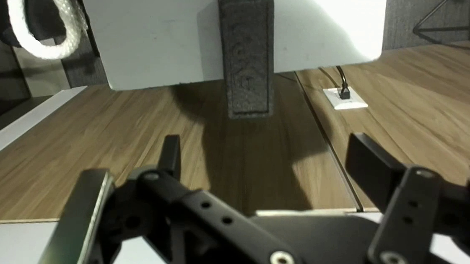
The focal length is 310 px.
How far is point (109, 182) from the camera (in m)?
0.106
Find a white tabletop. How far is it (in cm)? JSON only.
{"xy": [143, 46], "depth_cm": 33.7}
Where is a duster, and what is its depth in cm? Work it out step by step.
Location: (251, 51)
Opposite edges: (222, 55), (273, 53)
Apparent size = √((273 - 222)² + (55 - 53)²) = 51 px
Actual size ≈ 5.0 cm
Depth = focal length · actual size / apparent size = 310 · 5.0 / 51 = 30.4 cm
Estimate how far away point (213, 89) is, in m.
1.154
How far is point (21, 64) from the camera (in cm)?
148.8
